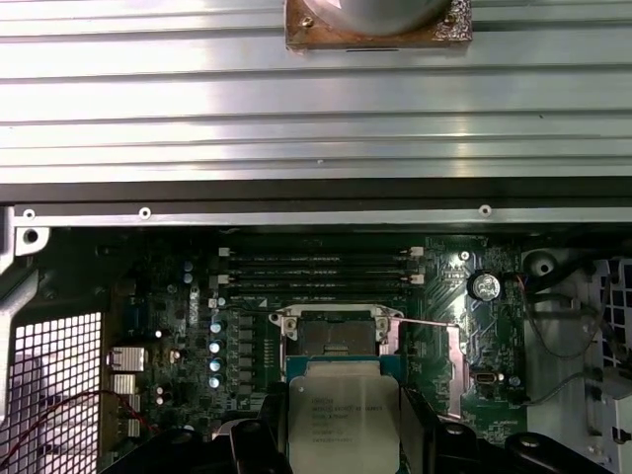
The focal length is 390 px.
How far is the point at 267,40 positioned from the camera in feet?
1.108

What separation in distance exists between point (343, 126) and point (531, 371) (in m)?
0.248

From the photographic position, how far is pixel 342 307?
0.298 metres

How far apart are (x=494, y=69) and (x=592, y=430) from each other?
30.0 centimetres

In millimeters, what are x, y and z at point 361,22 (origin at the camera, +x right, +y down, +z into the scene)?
(37, -179, 316)

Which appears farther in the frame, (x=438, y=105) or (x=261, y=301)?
(x=438, y=105)

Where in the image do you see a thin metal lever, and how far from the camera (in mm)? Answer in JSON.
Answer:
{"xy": [429, 323], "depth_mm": 296}

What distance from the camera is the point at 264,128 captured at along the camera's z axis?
0.332 meters

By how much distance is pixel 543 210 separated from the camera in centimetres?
15.2

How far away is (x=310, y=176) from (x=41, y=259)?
0.202 metres

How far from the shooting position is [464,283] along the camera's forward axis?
0.298 meters

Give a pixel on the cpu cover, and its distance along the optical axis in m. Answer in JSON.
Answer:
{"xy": [456, 373], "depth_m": 0.242}

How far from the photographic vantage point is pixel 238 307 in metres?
0.301

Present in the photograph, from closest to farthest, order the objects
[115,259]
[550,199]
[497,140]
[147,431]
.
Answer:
[550,199], [115,259], [147,431], [497,140]

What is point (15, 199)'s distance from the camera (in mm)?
161

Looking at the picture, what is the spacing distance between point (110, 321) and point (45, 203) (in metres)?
0.140

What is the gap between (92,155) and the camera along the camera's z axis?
1.100 feet

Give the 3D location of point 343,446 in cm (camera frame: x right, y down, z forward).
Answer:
(1.0, 7.6, 14.5)

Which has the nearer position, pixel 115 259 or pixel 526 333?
pixel 115 259
